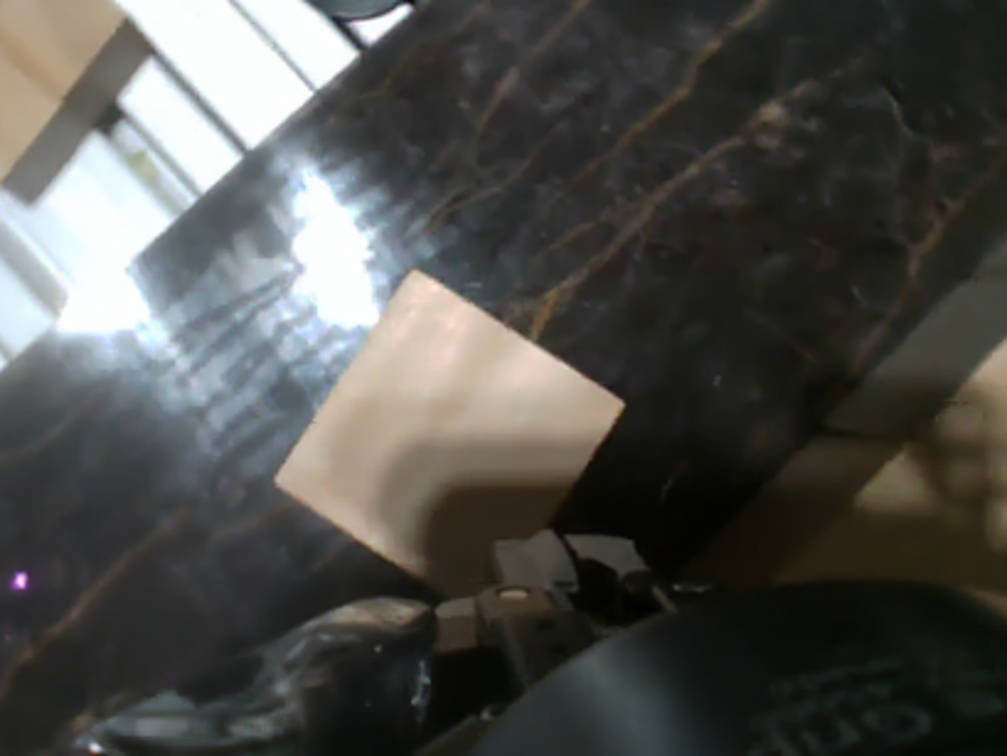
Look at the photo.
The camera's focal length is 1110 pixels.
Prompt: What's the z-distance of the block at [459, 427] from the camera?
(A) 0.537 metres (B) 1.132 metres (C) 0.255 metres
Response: (C)

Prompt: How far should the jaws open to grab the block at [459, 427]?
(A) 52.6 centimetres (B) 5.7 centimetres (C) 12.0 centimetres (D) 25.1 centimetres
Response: (B)

